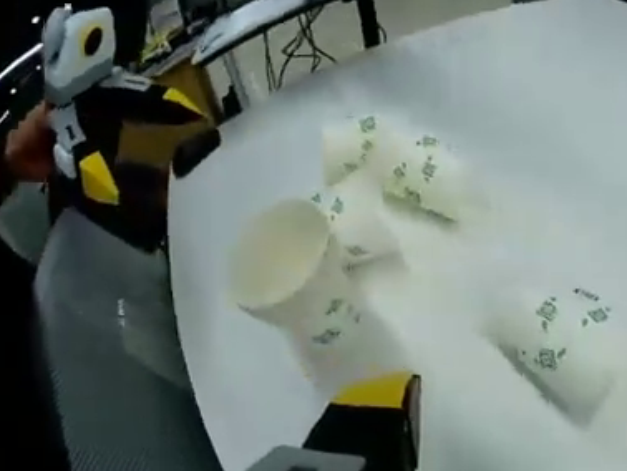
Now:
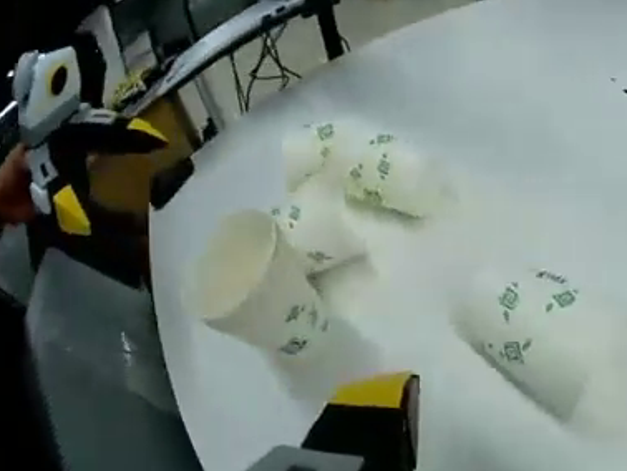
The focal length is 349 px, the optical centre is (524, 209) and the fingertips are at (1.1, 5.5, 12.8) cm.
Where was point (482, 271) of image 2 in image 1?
[516, 280]
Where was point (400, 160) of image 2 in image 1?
[445, 164]
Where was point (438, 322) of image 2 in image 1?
[469, 325]
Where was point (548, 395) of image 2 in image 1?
[572, 402]
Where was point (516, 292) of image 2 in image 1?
[554, 306]
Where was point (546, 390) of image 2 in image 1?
[572, 397]
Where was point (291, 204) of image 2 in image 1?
[334, 197]
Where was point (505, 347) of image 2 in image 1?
[540, 354]
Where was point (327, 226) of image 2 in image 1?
[367, 221]
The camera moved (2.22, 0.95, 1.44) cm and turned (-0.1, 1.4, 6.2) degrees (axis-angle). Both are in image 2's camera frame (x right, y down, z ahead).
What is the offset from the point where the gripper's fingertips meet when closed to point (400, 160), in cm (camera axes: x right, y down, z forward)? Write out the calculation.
Match in image 1: (445, 164)
Lens distortion: too large to triangulate
Depth by eye: about 25.6 cm
Right of the camera: about -9.6 cm
Down from the camera: about -3.8 cm
Offset = (right, down, depth) - fingertips = (-9.6, -3.8, 25.6) - (1.1, 5.5, 12.8) = (-10.7, -9.3, 12.8) cm
If I closed now, would that point be between the fingertips? no
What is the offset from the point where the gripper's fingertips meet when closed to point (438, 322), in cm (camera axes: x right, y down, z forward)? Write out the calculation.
Match in image 1: (469, 325)
Lens distortion: too large to triangulate
Depth by eye: about 22.3 cm
Right of the camera: about -5.8 cm
Down from the camera: about 7.7 cm
Offset = (right, down, depth) - fingertips = (-5.8, 7.7, 22.3) - (1.1, 5.5, 12.8) = (-6.9, 2.2, 9.5) cm
If I closed now, would that point be between the fingertips? no
